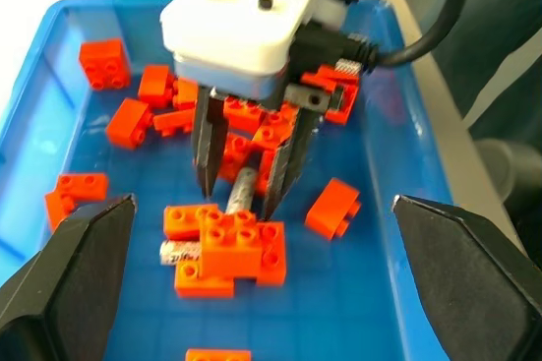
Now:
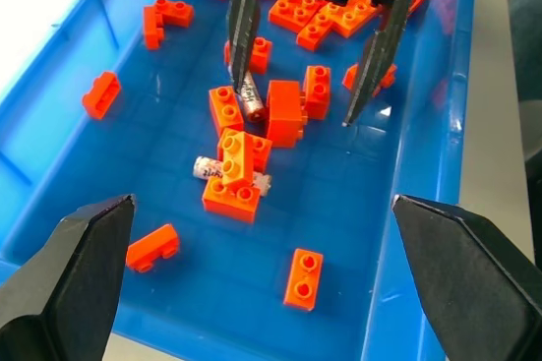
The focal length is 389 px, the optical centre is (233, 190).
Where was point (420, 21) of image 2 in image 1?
[363, 122]
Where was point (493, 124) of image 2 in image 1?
hidden
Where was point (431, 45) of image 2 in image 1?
[390, 159]
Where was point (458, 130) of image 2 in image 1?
hidden
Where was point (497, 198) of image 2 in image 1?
hidden
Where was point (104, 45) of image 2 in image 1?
[5, 272]
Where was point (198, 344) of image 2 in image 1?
out of view
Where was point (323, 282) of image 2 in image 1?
out of view
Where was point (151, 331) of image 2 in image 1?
out of view
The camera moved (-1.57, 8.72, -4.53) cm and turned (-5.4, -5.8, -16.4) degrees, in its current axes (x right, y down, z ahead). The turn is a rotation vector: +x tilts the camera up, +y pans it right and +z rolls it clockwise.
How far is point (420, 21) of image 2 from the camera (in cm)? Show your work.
Match in image 1: (363, 122)
Lens distortion: small
Without the rotation = (363, 122) rotated by (5.4, 5.8, 16.4) degrees = (431, 128)
Parallax in y = 128 - 21 = 107 px
Pixels from centre = 128 - 190 = -62 px
Depth = (focal length * move down - pixels from centre * move ahead) / parallax = (389 * 8.72 - (-62) * (-4.53)) / 107 = (3392.08 - 280.86) / 107 = 3111.22 / 107 = 29.1 cm
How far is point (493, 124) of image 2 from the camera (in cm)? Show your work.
Match in image 1: hidden, so can't triangulate
Estimated depth ≈ 26.1 cm
